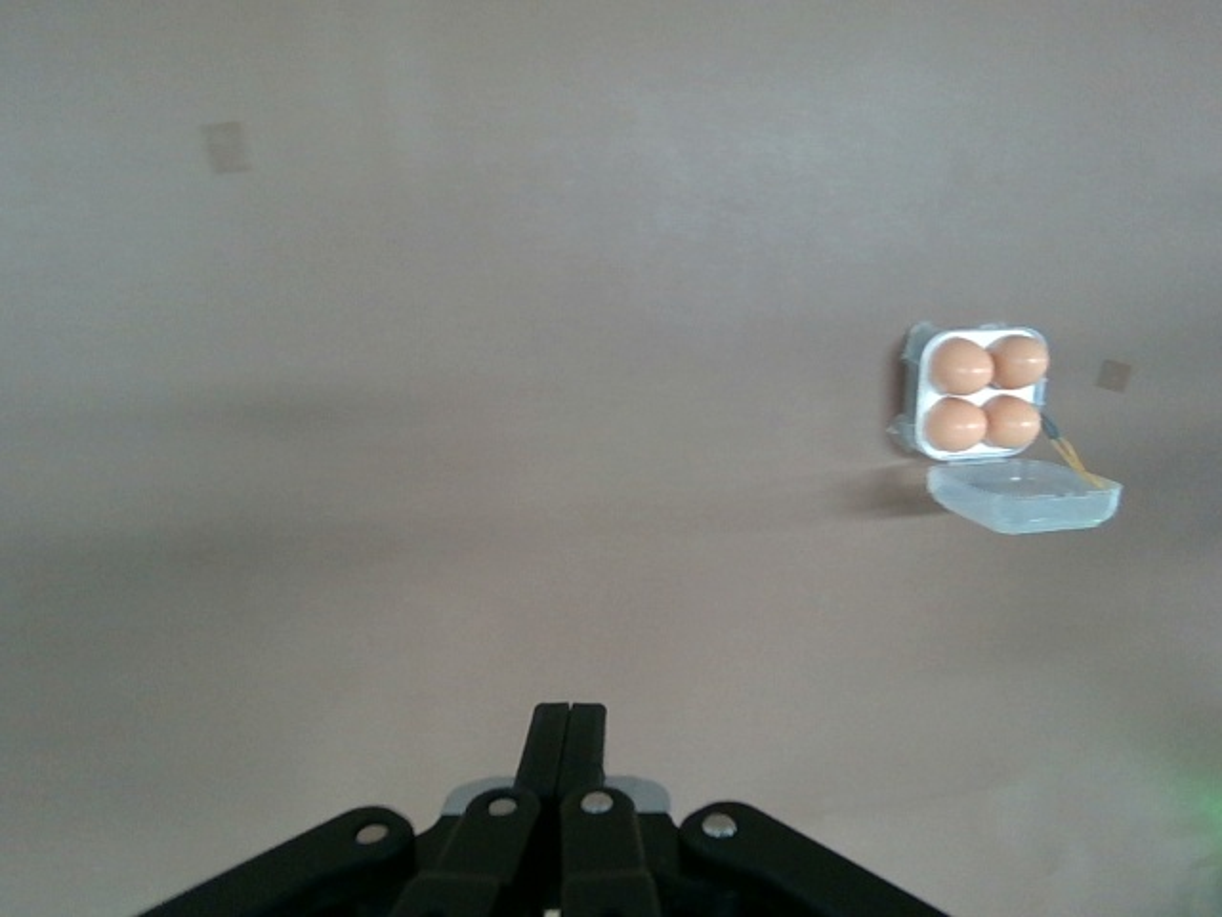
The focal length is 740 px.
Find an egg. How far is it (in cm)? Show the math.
Location: (957, 425)
Opposite edges: (925, 425), (986, 425)
Span in the image = 986 - 925 = 61 px
Actual span ≈ 4.3 cm
Distance = focal length * actual span / span in the image = 740 * 4.3 / 61 = 52.2 cm
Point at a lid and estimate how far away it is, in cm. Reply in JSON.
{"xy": [1007, 495], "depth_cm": 49.2}
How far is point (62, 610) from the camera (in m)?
0.527
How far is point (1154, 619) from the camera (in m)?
0.691
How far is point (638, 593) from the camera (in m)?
0.597
